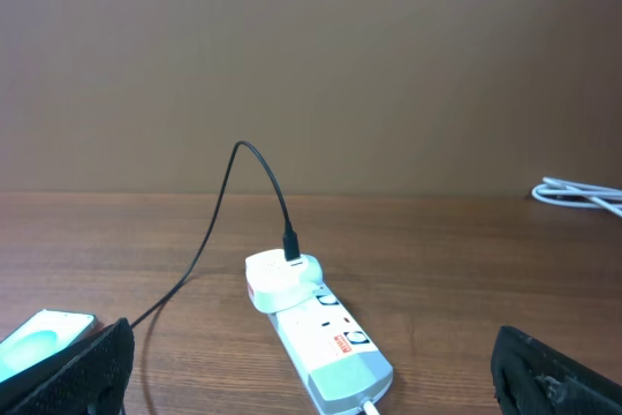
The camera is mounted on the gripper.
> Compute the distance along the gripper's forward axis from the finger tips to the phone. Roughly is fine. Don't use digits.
twenty centimetres
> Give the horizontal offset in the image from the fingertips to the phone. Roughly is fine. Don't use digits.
left twenty-five centimetres
